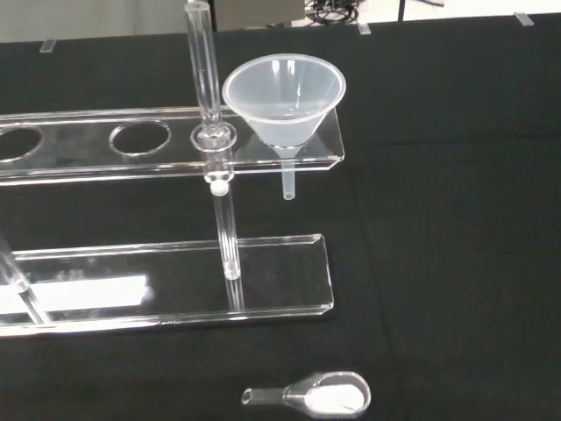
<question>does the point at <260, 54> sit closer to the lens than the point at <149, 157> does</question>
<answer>No.</answer>
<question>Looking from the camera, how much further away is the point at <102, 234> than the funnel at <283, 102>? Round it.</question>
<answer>17 cm.</answer>
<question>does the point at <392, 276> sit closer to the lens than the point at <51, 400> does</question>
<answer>No.</answer>
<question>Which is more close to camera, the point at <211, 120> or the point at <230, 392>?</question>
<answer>The point at <211, 120>.</answer>
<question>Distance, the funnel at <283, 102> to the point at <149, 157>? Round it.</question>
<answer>11 cm.</answer>
